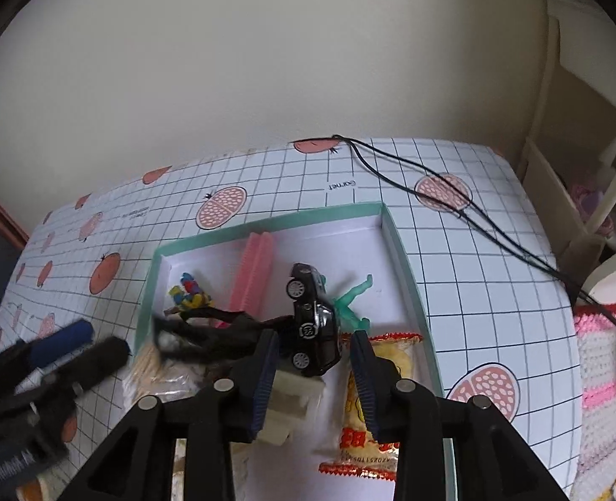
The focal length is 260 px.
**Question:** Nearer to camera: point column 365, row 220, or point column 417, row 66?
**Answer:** point column 365, row 220

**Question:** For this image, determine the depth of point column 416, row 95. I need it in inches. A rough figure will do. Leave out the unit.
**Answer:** 12

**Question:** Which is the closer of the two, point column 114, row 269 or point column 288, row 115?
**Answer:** point column 114, row 269

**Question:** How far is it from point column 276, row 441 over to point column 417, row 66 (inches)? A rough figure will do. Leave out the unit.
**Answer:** 17

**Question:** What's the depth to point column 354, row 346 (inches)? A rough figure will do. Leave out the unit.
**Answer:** 4

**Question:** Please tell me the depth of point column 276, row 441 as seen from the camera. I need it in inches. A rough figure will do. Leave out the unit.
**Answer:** 5

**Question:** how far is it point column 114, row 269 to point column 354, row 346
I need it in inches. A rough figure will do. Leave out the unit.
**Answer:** 13

